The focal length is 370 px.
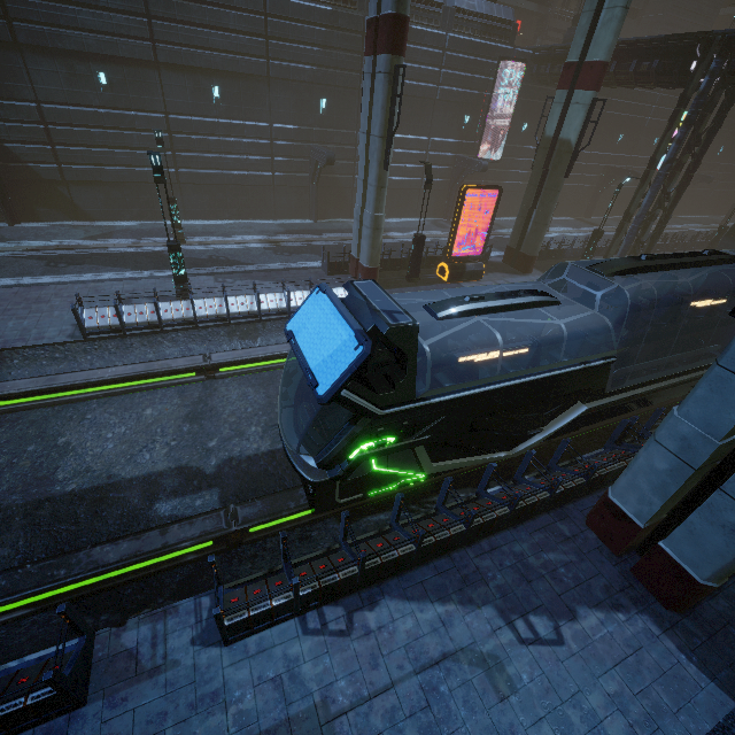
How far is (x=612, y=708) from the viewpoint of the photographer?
605cm

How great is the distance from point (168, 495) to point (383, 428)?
6.48 m

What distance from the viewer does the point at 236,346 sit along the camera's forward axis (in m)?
14.7

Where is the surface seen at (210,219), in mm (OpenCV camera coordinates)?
(-10897, -10259, 25547)

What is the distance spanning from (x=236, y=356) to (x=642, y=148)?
4616 centimetres

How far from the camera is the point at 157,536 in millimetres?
7941

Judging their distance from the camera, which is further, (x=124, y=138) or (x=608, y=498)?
(x=124, y=138)

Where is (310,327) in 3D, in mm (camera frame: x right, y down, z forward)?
(-1094, -762, 7070)

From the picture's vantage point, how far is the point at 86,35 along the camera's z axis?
60.5ft

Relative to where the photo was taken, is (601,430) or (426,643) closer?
(426,643)

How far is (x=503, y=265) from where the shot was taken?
2369 centimetres

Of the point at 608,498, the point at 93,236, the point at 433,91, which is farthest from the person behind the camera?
the point at 433,91

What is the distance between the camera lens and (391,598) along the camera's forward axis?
23.2ft

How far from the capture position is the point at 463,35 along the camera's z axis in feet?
83.5

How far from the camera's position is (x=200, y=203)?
81.1 ft

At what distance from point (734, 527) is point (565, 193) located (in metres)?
39.2

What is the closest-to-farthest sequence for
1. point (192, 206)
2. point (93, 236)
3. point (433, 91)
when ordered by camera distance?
point (93, 236)
point (192, 206)
point (433, 91)

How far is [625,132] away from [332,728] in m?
48.2

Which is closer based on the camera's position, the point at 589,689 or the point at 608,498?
the point at 589,689

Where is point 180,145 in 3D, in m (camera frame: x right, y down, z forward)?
(-11.37, -13.54, 22.39)

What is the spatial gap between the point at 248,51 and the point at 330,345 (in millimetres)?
23981

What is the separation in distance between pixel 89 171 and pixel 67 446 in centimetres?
1908

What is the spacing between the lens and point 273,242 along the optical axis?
75.6 feet
